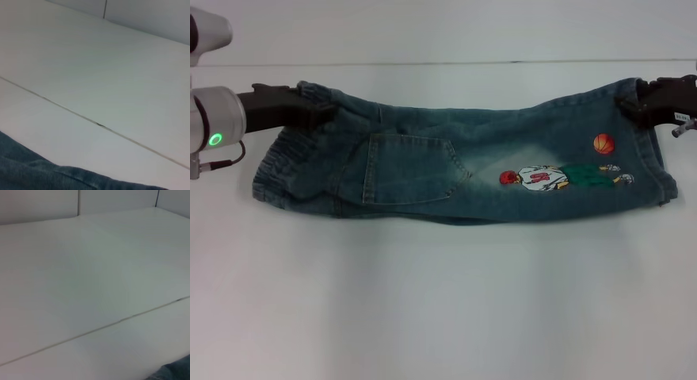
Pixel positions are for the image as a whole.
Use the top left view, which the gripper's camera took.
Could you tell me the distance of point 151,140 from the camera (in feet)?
1.197

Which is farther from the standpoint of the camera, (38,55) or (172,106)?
(38,55)

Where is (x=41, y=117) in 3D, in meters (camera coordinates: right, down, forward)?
(-0.083, 0.035, 0.373)

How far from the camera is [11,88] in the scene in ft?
1.420

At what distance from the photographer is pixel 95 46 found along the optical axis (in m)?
0.685

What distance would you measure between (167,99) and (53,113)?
23.6 centimetres

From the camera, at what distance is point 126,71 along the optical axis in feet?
1.889

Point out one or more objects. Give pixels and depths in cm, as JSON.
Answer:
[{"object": "shorts", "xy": [6, 162], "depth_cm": 27.3}]

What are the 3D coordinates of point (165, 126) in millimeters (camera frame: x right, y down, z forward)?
(116, 52, 401)

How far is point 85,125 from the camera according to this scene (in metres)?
0.373

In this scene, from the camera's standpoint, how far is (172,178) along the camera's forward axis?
30.6cm

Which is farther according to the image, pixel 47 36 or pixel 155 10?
pixel 155 10

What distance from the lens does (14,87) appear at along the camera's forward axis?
438mm

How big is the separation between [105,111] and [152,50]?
0.385 meters

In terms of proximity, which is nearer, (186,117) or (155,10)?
(186,117)

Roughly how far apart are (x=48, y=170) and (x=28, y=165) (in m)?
0.024

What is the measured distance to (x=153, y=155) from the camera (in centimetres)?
33.7

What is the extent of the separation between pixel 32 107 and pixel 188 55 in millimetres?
540
